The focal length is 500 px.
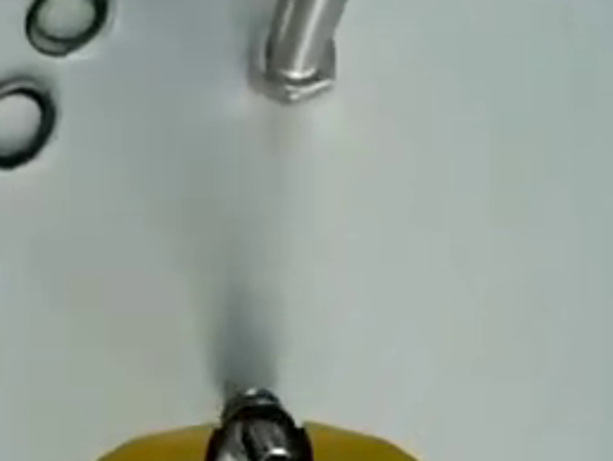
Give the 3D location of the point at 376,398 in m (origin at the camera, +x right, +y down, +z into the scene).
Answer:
(0.024, 0.056, 0.161)

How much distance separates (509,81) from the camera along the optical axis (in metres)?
0.197

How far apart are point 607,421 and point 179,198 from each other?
196 millimetres

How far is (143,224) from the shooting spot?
0.158m

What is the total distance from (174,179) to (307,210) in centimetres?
4.6

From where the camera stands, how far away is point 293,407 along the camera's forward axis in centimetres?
15.6

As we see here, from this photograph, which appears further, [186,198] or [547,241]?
[547,241]

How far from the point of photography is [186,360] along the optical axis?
0.152 m

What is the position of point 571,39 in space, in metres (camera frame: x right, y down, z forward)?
(0.133, -0.091, 0.211)

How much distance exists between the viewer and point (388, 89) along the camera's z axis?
0.184 meters

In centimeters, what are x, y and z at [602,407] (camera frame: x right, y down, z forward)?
(12.7, 7.5, 17.8)

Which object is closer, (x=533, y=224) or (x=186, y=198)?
(x=186, y=198)

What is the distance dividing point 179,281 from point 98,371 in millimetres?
40

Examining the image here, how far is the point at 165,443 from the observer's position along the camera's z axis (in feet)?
0.294

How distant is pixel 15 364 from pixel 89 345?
0.089 ft

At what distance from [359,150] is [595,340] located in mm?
126

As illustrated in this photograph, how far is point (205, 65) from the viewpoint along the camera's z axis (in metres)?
0.172

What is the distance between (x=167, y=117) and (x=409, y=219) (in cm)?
9.2

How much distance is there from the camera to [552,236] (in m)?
0.186

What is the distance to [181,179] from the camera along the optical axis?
163mm
